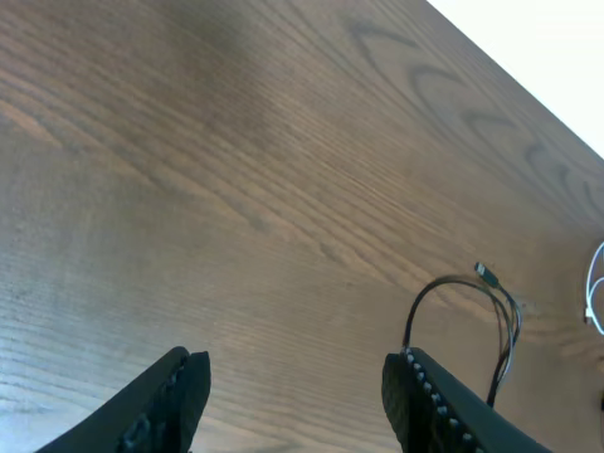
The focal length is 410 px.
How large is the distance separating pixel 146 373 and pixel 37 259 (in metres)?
0.272

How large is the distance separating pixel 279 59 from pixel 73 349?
31.1 cm

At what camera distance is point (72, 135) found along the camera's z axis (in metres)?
0.307

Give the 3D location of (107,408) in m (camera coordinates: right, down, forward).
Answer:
(-0.031, 0.029, 0.063)

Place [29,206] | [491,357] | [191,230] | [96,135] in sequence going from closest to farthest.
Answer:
[29,206]
[96,135]
[191,230]
[491,357]

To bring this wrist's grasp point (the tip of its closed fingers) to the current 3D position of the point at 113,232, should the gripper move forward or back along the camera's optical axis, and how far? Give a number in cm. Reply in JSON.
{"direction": "forward", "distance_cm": 22.4}

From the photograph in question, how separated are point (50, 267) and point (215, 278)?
0.126 meters

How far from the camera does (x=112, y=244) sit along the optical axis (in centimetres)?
31.9

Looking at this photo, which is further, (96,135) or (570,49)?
(570,49)

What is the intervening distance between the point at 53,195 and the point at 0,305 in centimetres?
8.4

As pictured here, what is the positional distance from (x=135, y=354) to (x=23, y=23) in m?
0.262

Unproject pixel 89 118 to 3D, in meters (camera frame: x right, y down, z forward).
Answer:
(-0.165, -0.084, 0.314)

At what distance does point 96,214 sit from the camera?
313mm

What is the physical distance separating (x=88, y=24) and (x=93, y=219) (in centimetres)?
15.3

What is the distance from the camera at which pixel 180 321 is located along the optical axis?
34.2cm

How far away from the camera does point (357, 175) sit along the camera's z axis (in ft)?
1.448

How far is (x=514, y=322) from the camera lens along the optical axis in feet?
1.862

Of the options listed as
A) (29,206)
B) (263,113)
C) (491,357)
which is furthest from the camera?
(491,357)

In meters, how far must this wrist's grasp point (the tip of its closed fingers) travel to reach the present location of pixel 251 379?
0.299

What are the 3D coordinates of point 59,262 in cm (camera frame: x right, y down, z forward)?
(-18.0, 2.7, 30.0)

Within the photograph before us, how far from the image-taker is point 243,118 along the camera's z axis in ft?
1.240

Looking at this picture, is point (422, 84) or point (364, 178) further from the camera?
point (422, 84)

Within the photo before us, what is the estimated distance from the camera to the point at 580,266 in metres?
0.659

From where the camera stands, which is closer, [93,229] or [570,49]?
[93,229]

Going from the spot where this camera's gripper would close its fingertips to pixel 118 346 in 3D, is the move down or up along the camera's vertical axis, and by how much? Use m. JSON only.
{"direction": "down", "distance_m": 0.060}

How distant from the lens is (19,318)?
11.26 inches

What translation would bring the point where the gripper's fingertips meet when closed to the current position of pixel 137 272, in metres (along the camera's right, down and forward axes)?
(-0.130, 0.003, 0.232)
